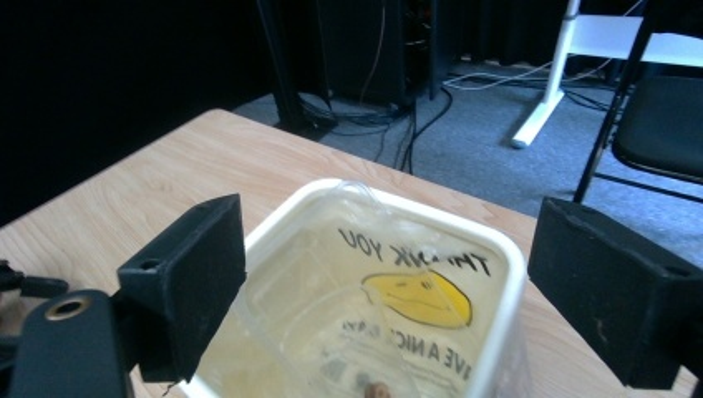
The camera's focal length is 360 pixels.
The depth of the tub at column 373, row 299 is 0.30 meters.
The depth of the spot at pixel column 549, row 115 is 1.59 meters.
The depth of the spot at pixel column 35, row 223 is 0.52 meters.
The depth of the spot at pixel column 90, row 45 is 1.00 meters.
